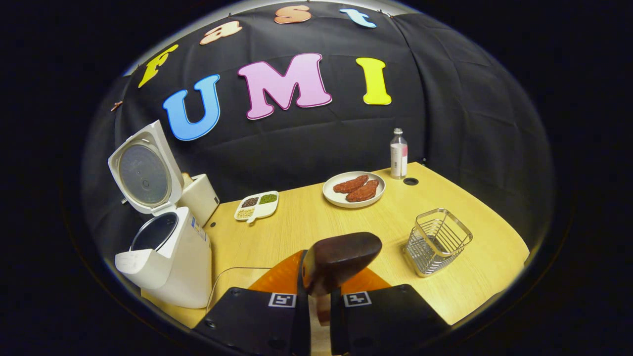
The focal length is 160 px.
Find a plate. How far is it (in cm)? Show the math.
Location: (335, 197)
Edge pixels: (322, 189), (384, 189)
Span in the image = 384 - 322 = 62 px
True span ≈ 21.4 cm
Distance from the camera = focal length · true span / span in the image = 160 · 21.4 / 62 = 55.2 cm
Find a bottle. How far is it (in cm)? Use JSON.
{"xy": [398, 144], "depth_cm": 48.1}
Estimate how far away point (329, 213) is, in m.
0.451
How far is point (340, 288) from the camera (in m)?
0.080
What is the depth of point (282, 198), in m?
0.592
